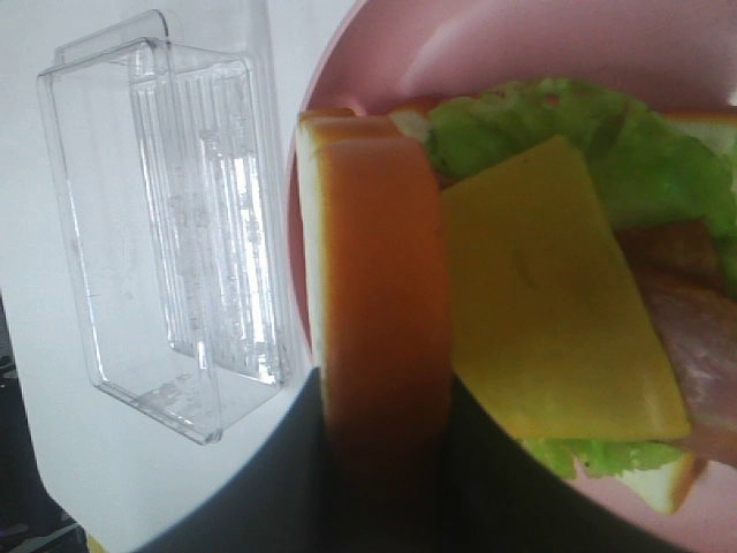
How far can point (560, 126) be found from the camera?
0.490ft

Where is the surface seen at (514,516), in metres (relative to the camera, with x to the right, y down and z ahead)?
(0.017, 0.030, 0.066)

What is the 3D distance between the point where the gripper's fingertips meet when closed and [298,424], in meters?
0.031

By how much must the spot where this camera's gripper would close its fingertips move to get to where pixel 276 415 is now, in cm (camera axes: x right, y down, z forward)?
(-5.1, 5.6, 19.7)

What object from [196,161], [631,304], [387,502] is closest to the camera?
[387,502]

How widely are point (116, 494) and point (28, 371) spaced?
0.607 feet

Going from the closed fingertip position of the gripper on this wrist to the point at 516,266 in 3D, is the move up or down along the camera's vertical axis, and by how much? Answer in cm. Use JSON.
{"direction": "up", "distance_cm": 2.8}

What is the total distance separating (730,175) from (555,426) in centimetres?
7.7

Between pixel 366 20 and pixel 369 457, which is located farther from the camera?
pixel 366 20

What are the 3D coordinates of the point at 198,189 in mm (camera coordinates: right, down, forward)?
(-94, -36, 318)

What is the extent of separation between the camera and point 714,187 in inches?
5.18

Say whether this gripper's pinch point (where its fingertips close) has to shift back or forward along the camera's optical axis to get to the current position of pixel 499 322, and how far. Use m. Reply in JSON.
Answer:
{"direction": "forward", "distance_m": 0.042}

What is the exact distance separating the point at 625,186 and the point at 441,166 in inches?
2.13

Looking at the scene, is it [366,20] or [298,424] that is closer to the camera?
[298,424]

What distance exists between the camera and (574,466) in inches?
6.65

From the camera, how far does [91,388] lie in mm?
494

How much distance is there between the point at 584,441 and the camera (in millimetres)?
166

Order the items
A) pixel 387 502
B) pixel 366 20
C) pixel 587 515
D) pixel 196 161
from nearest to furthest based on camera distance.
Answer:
pixel 587 515 < pixel 387 502 < pixel 366 20 < pixel 196 161

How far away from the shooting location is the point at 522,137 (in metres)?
0.157

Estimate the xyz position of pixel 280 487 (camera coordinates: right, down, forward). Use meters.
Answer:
(-0.011, 0.030, 0.075)

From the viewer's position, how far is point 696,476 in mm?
163

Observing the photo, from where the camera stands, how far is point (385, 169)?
0.084 metres

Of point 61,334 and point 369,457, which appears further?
point 61,334

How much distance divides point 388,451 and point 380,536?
0.048ft

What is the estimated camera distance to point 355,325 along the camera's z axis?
80 mm

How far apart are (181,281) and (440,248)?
298 millimetres

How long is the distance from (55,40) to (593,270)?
0.398 metres
